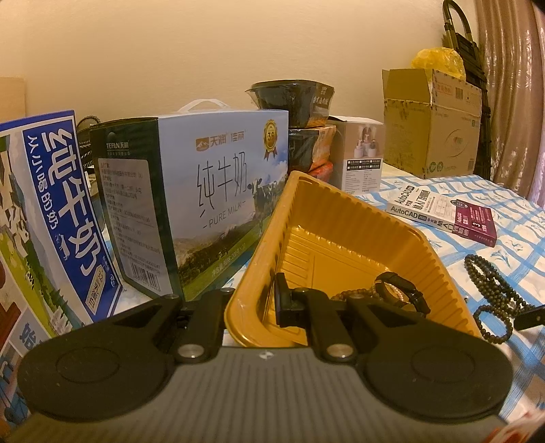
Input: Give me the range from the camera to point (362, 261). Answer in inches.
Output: Looks like 12.7 in.
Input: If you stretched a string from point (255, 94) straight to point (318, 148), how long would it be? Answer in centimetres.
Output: The distance is about 15.9 cm.
